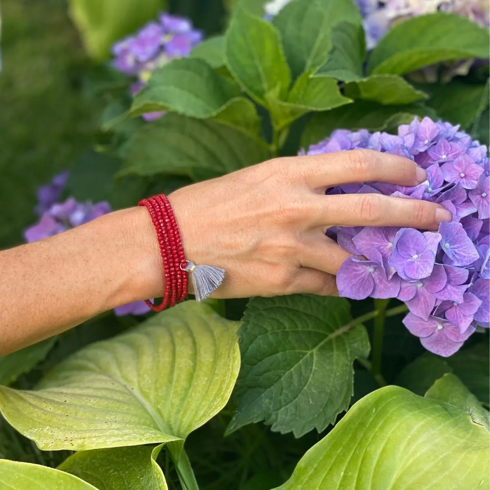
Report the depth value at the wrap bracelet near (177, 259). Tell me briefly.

Roughly 51.4 centimeters from the viewpoint.

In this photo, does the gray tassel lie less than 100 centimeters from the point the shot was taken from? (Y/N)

Y

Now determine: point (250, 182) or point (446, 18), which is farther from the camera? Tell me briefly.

It would be point (446, 18).

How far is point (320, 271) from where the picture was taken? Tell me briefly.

Maybe 52.6 centimeters.

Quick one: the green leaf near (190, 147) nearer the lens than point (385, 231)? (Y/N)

N

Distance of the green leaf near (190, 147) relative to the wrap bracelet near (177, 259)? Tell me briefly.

It comes to 19.8 centimeters.

